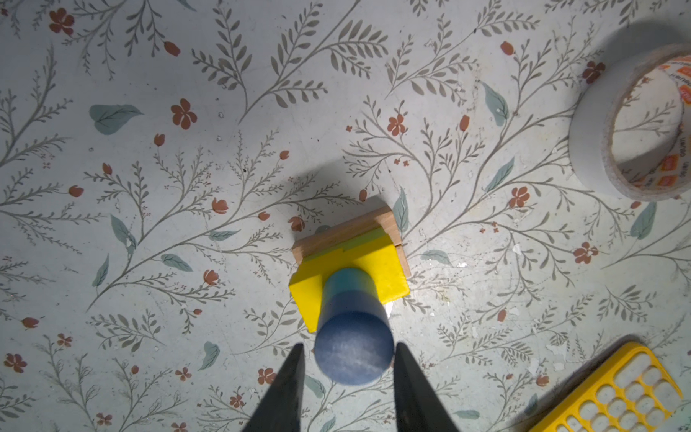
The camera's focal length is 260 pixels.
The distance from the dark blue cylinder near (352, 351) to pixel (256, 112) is 149 mm.
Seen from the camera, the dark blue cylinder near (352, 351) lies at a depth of 95 mm.
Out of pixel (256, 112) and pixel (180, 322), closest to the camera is pixel (256, 112).
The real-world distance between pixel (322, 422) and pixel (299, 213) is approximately 183 mm.
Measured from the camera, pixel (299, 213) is 190 mm away.
